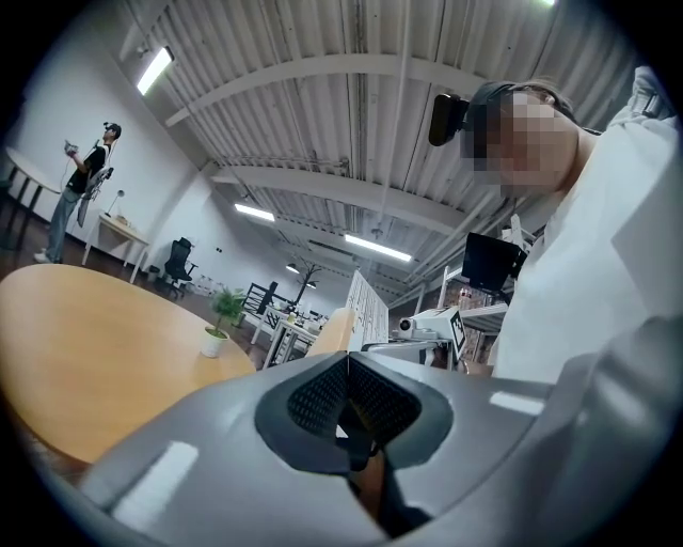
pixel (x=300, y=187) camera distance ... 2.46 metres
z offset pixel (x=269, y=337) from pixel (x=267, y=137) ... 1.54 metres
depth at pixel (x=232, y=285) ... 4.72 metres
pixel (x=199, y=216) z-depth ... 3.18 metres
